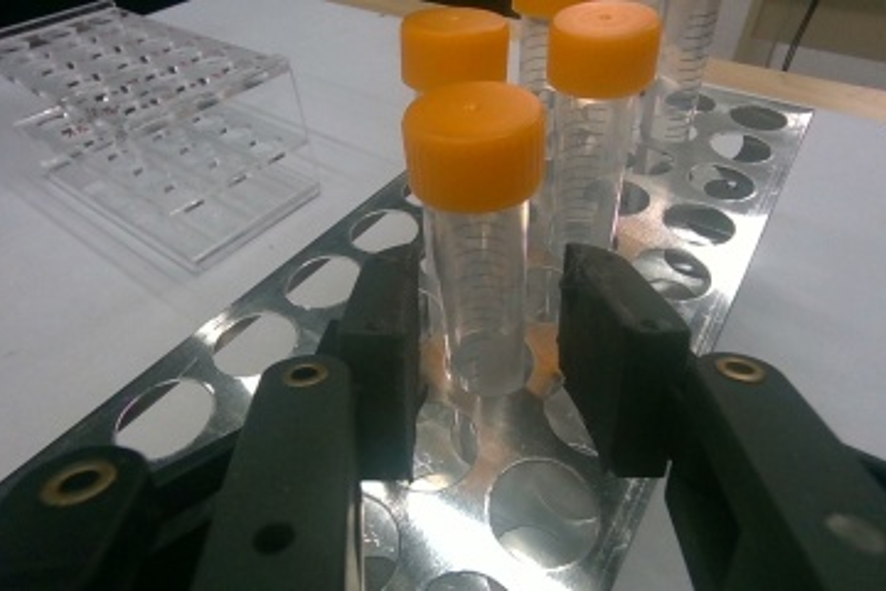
1. If the fingers spread to 4.4cm, is the orange cap located at (473, 124) narrow enough for them? True or false?
true
2. what's the camera-frame offset from the orange-capped tube located at (454, 38) to the orange cap located at (473, 124) (left/right, up/down, forward/back)? Roughly is fine.
0cm to the right, 2cm down, 2cm back
